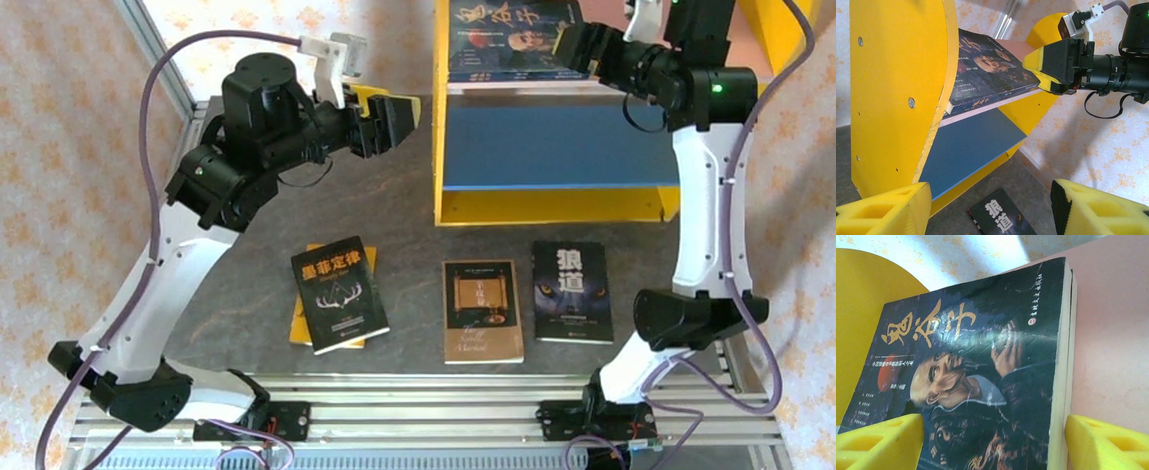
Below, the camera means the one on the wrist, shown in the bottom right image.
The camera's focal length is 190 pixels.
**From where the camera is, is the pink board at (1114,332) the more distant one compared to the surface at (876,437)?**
yes

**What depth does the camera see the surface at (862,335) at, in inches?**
approx. 8.2 inches

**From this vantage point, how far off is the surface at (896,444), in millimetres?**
approx. 69 millimetres

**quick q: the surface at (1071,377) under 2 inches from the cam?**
no

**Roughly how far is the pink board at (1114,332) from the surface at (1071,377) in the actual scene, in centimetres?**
approx. 4.0 centimetres

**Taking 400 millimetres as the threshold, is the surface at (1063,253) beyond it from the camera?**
no

